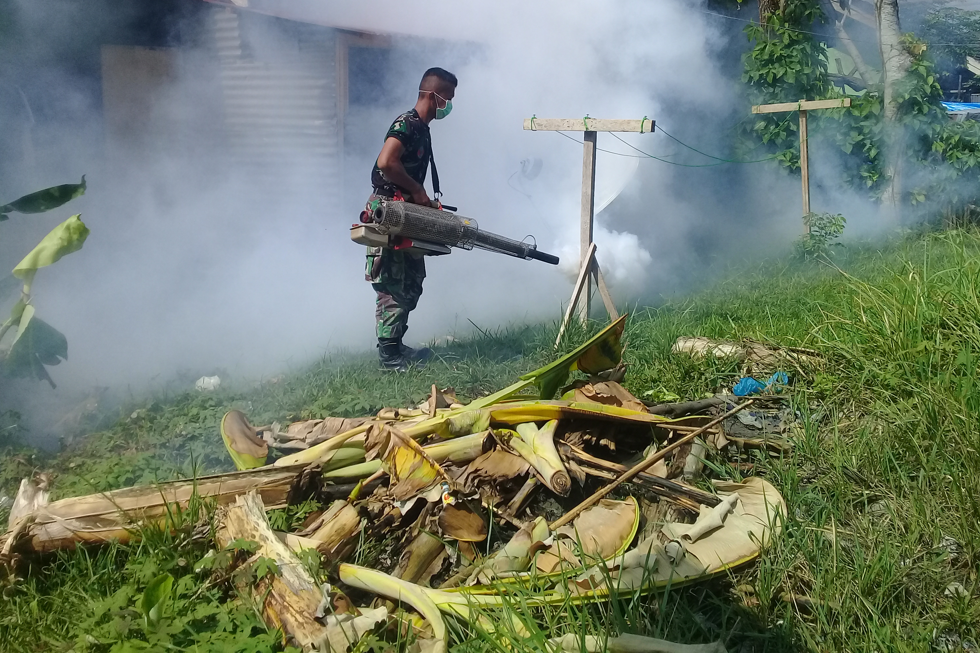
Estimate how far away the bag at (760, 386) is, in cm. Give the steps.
Endpoints: (732, 389), (788, 379)
Real size ~ 26.7 cm
Apparent size = sqrt((788 - 732)**2 + (389 - 379)**2) = 57 px
Focal length ~ 970 px
Distance = focal length * real size / apparent size = 970 * 26.7 / 57 = 454.4 cm
